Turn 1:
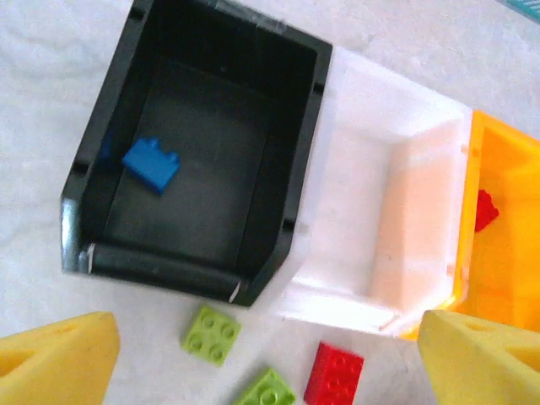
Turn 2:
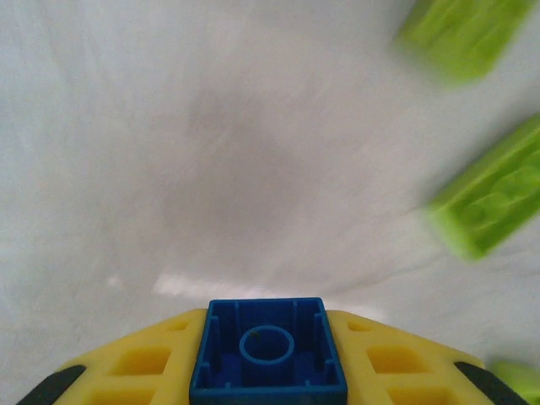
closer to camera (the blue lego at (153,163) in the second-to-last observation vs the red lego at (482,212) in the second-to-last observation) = The blue lego
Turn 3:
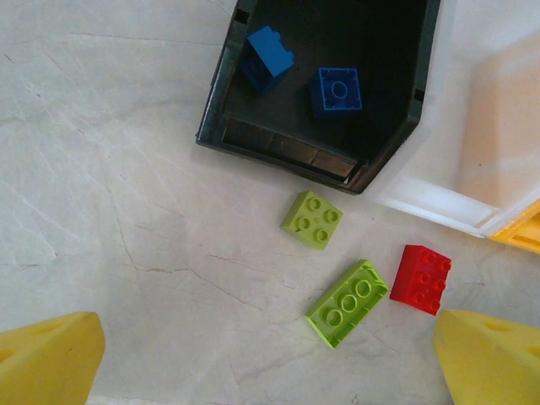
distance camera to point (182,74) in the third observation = 235 mm
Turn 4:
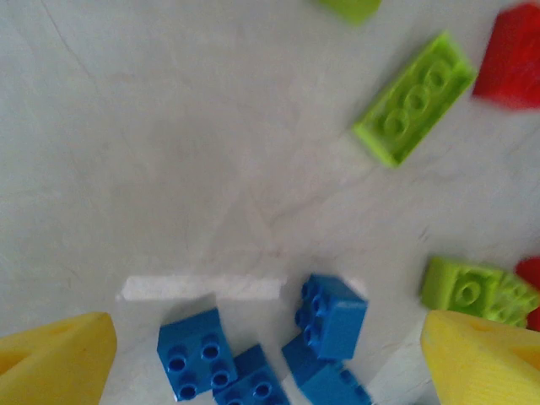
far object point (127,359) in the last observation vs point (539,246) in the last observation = Point (539,246) in the last observation
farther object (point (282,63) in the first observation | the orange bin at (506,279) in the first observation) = The orange bin at (506,279) in the first observation
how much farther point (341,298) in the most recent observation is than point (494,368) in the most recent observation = 92 mm
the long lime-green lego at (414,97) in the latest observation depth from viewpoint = 168 mm
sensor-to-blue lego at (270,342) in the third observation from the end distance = 87 mm
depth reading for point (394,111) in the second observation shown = 133 mm
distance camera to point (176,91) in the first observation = 255 mm
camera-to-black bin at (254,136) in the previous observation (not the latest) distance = 201 mm
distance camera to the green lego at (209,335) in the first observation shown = 228 mm
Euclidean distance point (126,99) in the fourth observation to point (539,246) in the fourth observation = 266 mm
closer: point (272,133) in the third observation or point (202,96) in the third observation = Point (272,133) in the third observation
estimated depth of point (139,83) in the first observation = 210 mm
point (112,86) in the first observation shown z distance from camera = 172 mm
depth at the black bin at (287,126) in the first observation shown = 237 mm
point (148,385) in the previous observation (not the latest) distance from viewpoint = 213 mm
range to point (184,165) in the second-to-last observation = 231 mm
